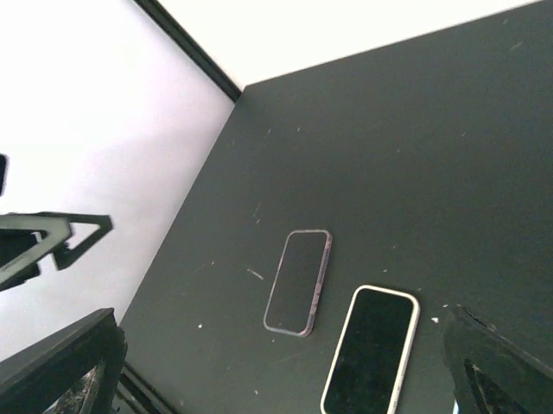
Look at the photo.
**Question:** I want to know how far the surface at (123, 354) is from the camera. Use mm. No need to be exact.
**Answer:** 95

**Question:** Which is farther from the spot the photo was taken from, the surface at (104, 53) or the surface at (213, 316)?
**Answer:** surface at (104, 53)

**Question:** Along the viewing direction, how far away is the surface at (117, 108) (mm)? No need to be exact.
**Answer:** 743

